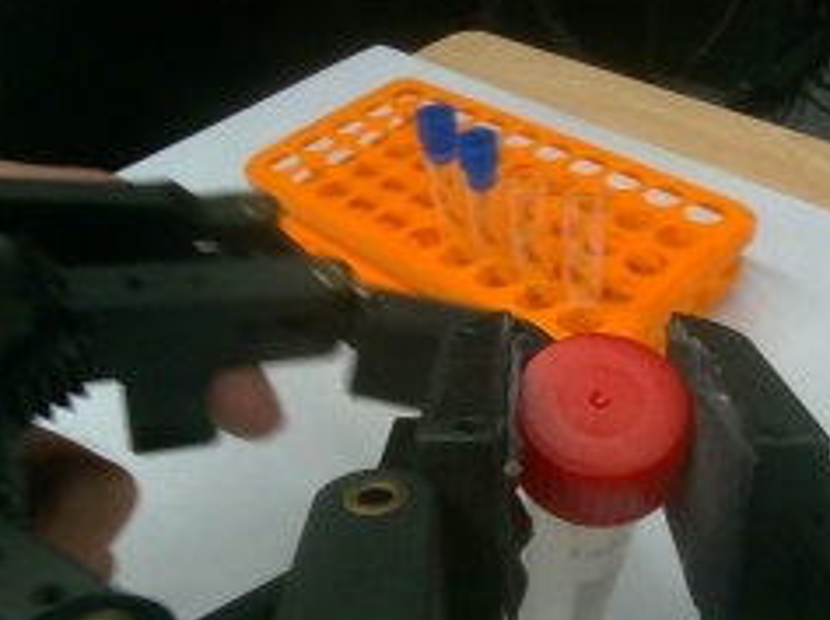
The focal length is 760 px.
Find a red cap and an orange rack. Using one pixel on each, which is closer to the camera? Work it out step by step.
Red cap: pixel (604, 397), depth: about 9.1 cm
Orange rack: pixel (341, 173), depth: about 39.2 cm
Depths: 9.1 < 39.2
Closer: red cap
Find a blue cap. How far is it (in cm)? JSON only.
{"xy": [436, 117], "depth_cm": 28.4}
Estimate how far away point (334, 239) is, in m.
0.385
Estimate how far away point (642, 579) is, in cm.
27.0
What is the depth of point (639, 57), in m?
1.583
